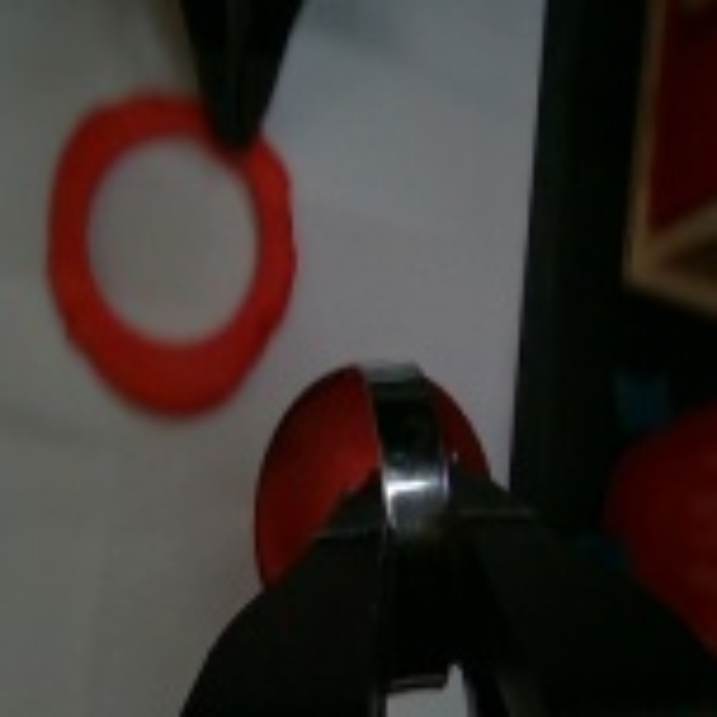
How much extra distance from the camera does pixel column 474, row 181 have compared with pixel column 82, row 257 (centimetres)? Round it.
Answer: 4 centimeters.
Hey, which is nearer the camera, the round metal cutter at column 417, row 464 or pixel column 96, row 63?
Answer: The round metal cutter at column 417, row 464.
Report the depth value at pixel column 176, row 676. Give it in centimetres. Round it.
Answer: 23 centimeters.
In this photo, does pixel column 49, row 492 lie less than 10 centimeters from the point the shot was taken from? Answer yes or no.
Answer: No.
